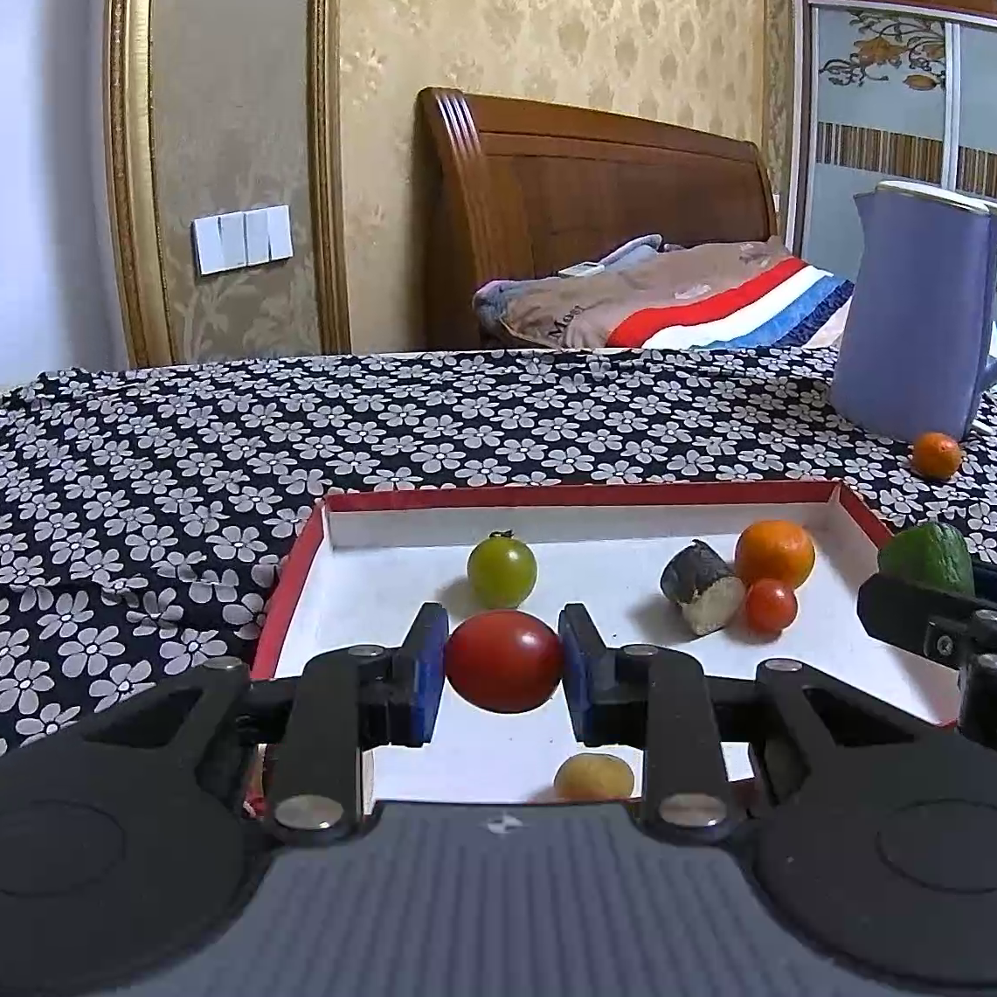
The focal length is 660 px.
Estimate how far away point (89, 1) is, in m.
0.66
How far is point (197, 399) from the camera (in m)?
0.56
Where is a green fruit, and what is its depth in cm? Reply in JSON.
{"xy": [928, 553], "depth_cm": 15.6}
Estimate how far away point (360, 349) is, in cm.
127.2
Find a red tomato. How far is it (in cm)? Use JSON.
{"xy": [501, 655], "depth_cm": 12.9}
